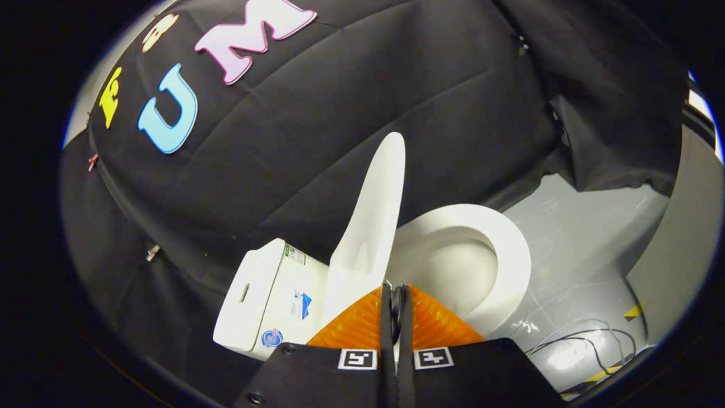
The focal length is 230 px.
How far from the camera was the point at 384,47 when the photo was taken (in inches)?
20.50

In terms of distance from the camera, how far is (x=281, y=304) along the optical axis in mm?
426

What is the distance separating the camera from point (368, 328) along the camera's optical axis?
0.318 ft

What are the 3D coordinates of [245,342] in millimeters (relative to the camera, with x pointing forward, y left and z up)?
(309, 233, -296)

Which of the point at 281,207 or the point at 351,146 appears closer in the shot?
the point at 351,146

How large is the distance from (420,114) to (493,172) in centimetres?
39.8

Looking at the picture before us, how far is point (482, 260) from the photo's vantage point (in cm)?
46.8

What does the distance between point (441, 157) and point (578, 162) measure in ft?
2.115

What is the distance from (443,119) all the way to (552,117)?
533 mm

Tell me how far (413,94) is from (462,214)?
1.437 feet

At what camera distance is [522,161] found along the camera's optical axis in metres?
0.758

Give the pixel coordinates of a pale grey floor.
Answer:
[585,243]

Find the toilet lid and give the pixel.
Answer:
(370, 222)

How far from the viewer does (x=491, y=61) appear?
531mm

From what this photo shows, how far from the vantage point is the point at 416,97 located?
0.614 m

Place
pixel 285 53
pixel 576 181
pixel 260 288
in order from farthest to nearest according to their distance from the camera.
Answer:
pixel 576 181, pixel 285 53, pixel 260 288

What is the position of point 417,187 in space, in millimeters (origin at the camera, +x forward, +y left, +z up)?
(787, -192, 66)

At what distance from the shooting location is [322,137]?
2.200 ft
